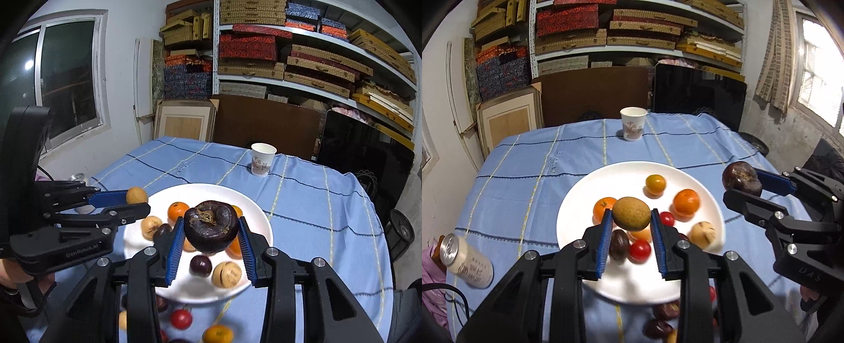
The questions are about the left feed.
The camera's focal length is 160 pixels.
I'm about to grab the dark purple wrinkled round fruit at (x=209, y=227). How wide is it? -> 0.038 meters
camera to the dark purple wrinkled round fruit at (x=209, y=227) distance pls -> 0.106 meters
